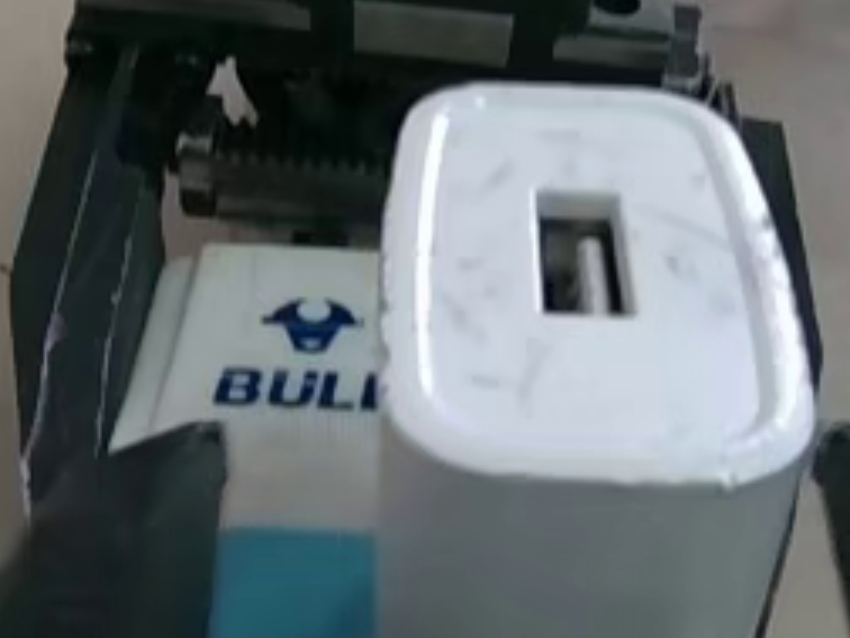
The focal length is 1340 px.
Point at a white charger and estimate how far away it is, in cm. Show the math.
Position in the image: (585, 535)
Endpoints: (378, 505), (789, 518)
Span in the image = √((789 - 378)² + (518 - 505)²) = 411 px
True span ≈ 2.6 cm
Depth = focal length · true span / span in the image = 1340 · 2.6 / 411 = 8.5 cm
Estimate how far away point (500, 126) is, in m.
0.10
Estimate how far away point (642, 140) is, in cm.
9.9
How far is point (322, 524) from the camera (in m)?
0.13
